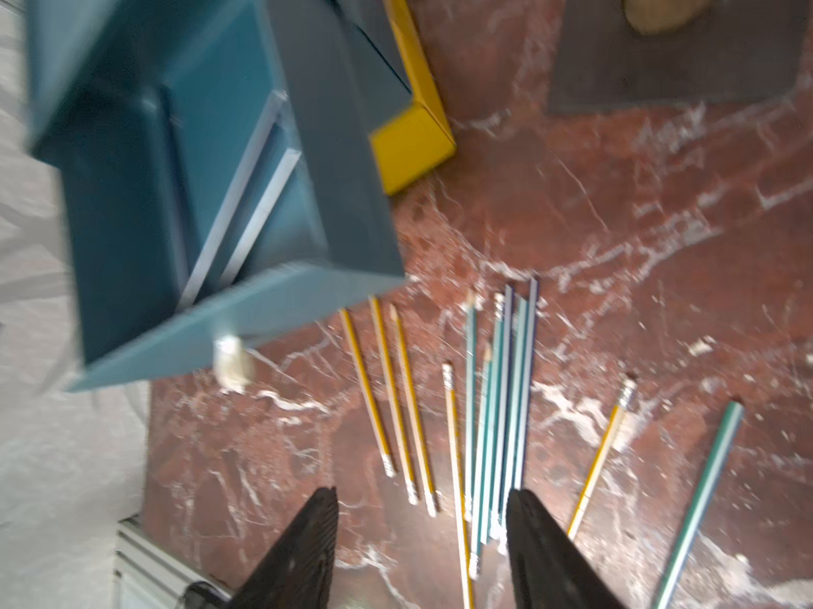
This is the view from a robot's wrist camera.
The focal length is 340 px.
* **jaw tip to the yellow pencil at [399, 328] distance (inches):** 9.3
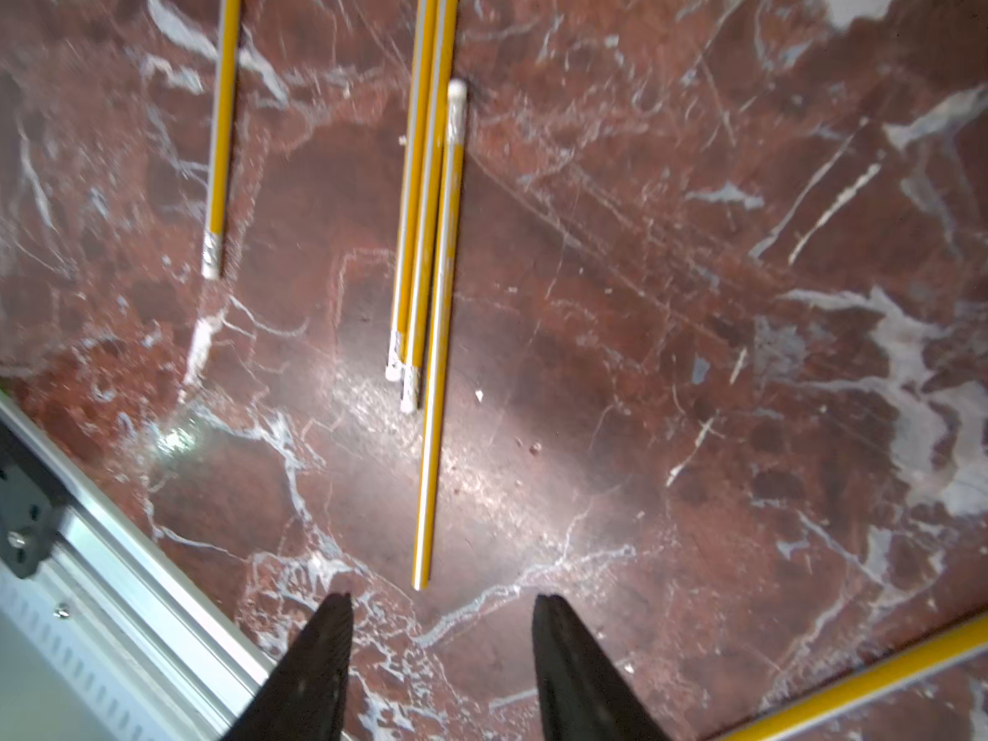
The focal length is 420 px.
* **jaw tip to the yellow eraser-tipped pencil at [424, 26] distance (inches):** 7.0
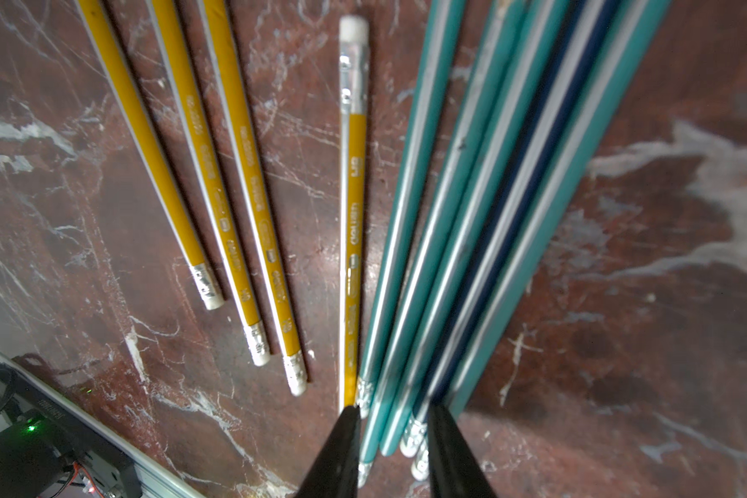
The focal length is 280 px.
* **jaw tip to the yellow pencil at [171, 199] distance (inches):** 4.5
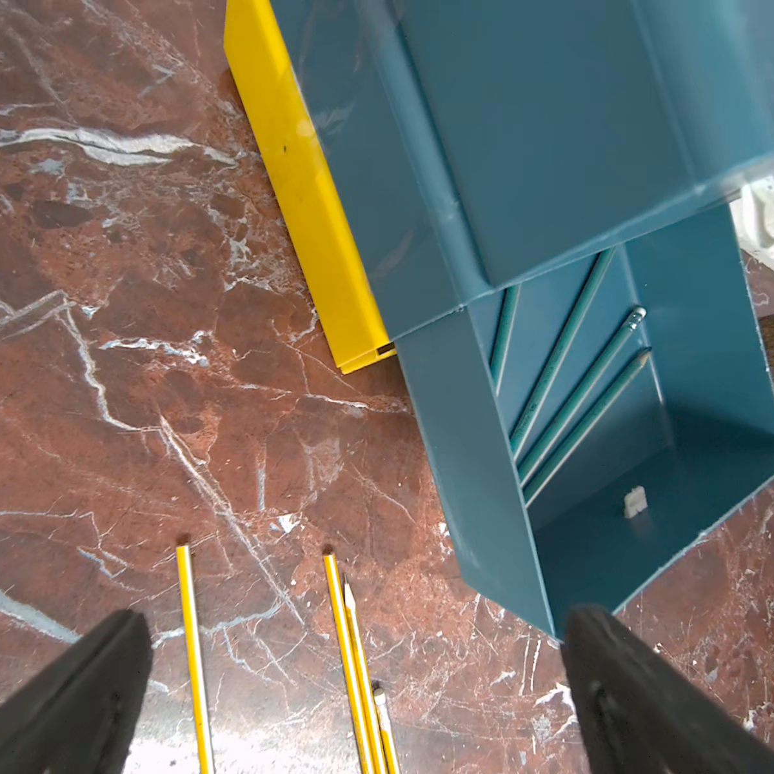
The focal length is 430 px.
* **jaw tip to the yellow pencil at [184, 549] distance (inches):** 6.9
